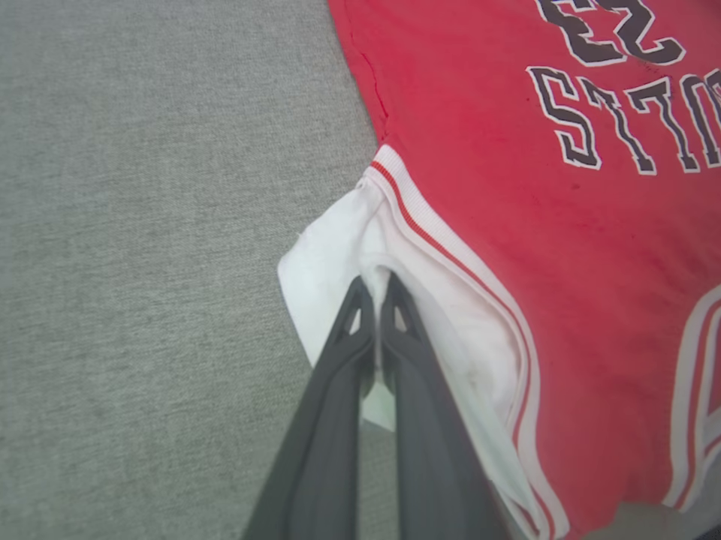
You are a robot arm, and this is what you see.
From the viewpoint of this photo, the spot at pixel (460,306) is 14.9cm away.
The bunched white sleeve at pixel (321,262) and the spot at pixel (695,142) are 22.5cm apart.
The camera sees the bunched white sleeve at pixel (321,262) at a depth of 15.0cm.
The image puts the spot at pixel (194,202) at a depth of 16.0cm.
The estimated depth of the spot at pixel (602,298) from the camera is 15.7cm.
